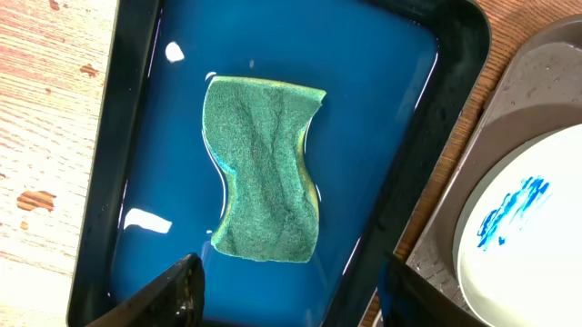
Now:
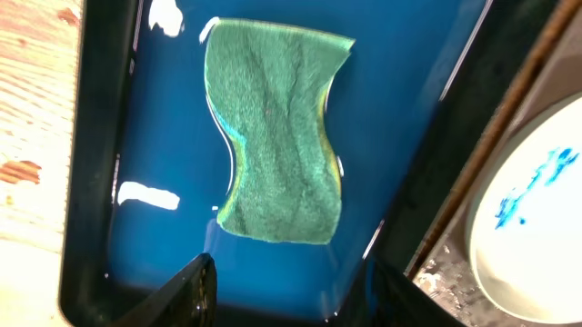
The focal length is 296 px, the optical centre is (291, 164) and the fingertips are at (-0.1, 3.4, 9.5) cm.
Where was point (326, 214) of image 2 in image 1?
[306, 236]
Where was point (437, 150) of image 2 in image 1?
[401, 180]
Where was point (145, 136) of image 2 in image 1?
[149, 170]
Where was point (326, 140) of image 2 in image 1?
[305, 172]
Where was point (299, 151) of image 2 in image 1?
[282, 182]
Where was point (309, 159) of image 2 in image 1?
[290, 189]
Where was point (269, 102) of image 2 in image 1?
[256, 142]
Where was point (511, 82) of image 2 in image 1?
[453, 127]
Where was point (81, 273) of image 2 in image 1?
[87, 292]
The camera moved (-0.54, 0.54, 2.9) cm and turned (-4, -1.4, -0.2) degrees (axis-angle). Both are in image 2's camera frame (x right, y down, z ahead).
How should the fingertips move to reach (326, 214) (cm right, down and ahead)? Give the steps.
In image 1: (306, 236)
Lens distortion: small
With the camera's turn undone = (306, 236) rotated by (4, 1.4, 0.2) degrees = (313, 215)
Parallax in x = 313 - 326 = -13 px
Pixels from centre = 313 - 291 = 22 px
Depth = (focal length * move right - pixels from centre * move ahead) / parallax = (296 * (-0.54) - 22 * 2.9) / (-13) = (-159.84 - 63.8) / (-13) = -223.64 / (-13) = 17.2 cm
Right of the camera = (x - centre x) * depth / focal length = (326 - 291) * 17.2 / 296 = 2.0 cm
Down from the camera = (y - centre y) * depth / focal length = (214 - 164) * 17.2 / 296 = 2.9 cm
Offset = (right, down, depth) - fingertips = (2.0, 2.9, 17.2) - (-0.1, 3.4, 9.5) = (2.1, -0.5, 7.7) cm
Between the fingers? no
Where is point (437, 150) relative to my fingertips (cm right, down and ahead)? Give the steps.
In image 1: (401, 180)
Lens distortion: small
With the camera's turn undone = (401, 180) rotated by (4, 1.4, 0.2) degrees = (409, 160)
Parallax in x = 409 - 437 = -28 px
Pixels from centre = 409 - 291 = 118 px
Depth = (focal length * move right - pixels from centre * move ahead) / parallax = (296 * (-0.54) - 118 * 2.9) / (-28) = (-159.84 - 342.2) / (-28) = -502.04 / (-28) = 17.9 cm
Right of the camera = (x - centre x) * depth / focal length = (437 - 291) * 17.9 / 296 = 8.8 cm
Down from the camera = (y - centre y) * depth / focal length = (150 - 164) * 17.9 / 296 = -0.8 cm
Offset = (right, down, depth) - fingertips = (8.8, -0.8, 17.9) - (-0.1, 3.4, 9.5) = (8.9, -4.2, 8.4) cm
Between the fingers? no
